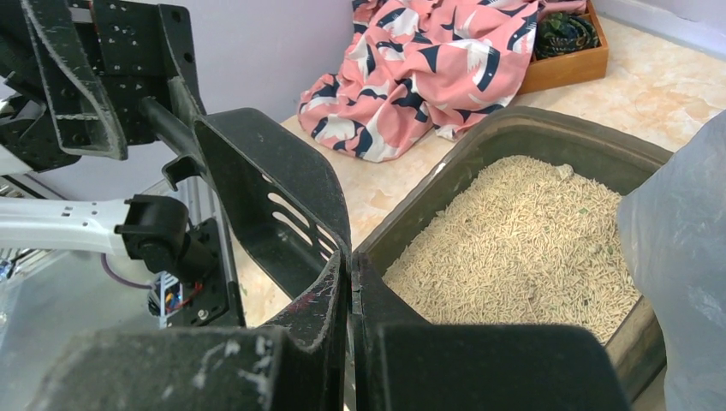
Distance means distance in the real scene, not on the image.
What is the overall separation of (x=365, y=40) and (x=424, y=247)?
1.303 feet

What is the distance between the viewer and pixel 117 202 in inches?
18.88

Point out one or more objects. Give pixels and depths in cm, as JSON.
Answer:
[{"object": "small wooden tray", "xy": [565, 60], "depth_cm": 49.9}]

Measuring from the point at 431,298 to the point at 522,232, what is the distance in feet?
0.412

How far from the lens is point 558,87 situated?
0.532m

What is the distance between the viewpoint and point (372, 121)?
553 millimetres

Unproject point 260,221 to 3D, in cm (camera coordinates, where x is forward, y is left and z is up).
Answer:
(22.2, 6.2, -0.8)

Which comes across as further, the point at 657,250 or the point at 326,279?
the point at 657,250

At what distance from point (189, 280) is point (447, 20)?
1.889ft

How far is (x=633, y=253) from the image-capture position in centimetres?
17.0

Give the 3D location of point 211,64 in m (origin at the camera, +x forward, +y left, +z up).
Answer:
(0.686, 0.284, 0.267)

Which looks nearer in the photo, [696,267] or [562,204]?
[696,267]

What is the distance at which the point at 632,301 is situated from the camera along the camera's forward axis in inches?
12.98

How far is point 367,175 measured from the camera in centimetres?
57.5

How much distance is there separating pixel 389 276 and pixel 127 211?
347mm

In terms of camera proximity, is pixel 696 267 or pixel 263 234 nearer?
pixel 696 267

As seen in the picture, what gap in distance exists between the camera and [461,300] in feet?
1.288

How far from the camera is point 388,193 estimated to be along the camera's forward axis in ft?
1.766
